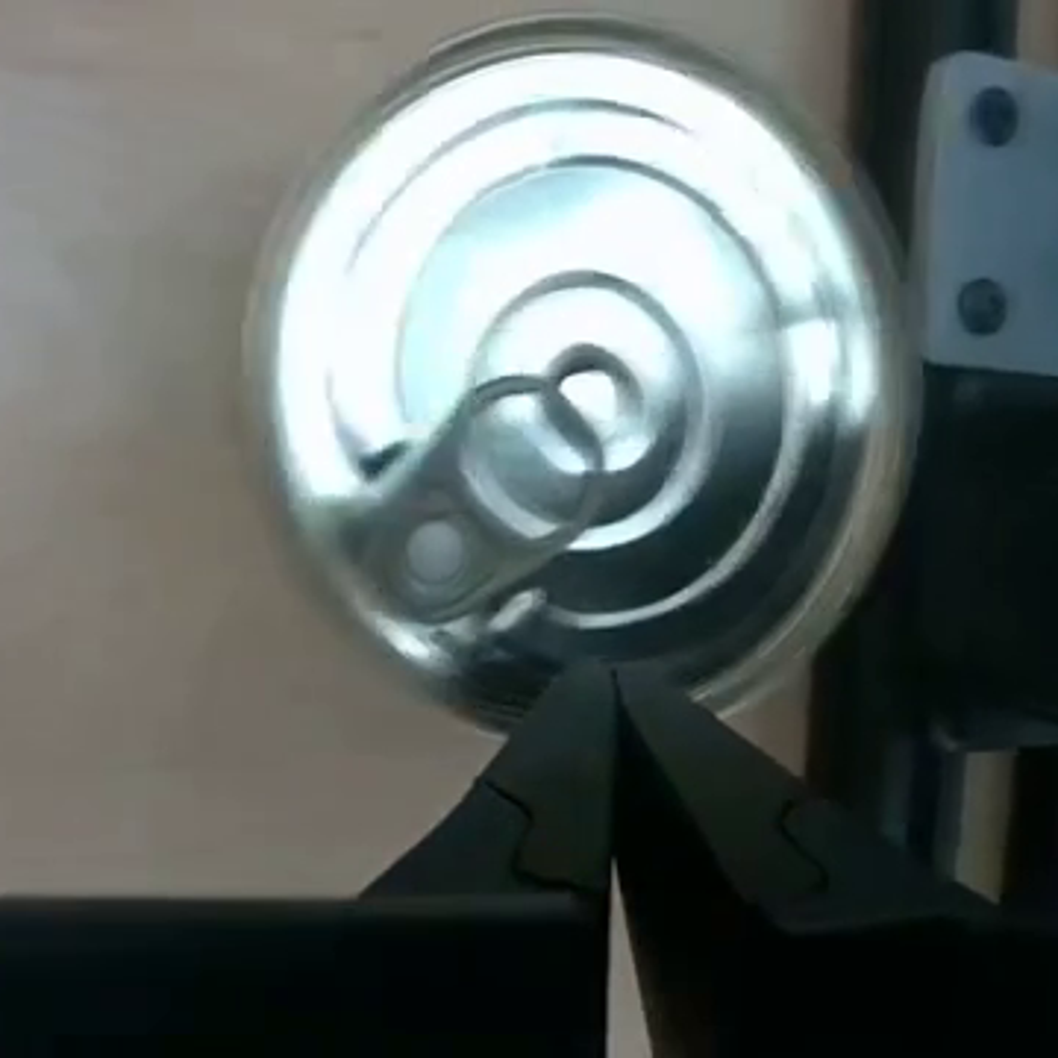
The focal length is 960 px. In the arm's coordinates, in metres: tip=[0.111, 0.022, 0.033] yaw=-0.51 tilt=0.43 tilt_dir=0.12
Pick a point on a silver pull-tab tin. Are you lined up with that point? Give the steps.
Silver pull-tab tin: at (577, 456)
Going straight down, the gripper lands at: (485, 616)
Offset right in the image ~ 0.001 m
Offset up in the image ~ 0.028 m
Image right, in the arm's axes = (cos(yaw), sin(yaw)) = (cos(-0.51), sin(-0.51)) = (0.873, -0.488)
Image up, in the arm's axes = (-sin(yaw), cos(yaw)) = (0.488, 0.873)
Move = offset right * image right + offset up * image up = 0.001 * (0.873, -0.488) + 0.028 * (0.488, 0.873) = (0.015, 0.024) m
Target = tip + move = (0.111, 0.022) + (0.015, 0.024) = (0.126, 0.046) m
Length of the move = sqrt(0.015**2 + 0.024**2) = 0.028 m
Lined up (within 0.02 m)? 0.028 >= 0.02, so no
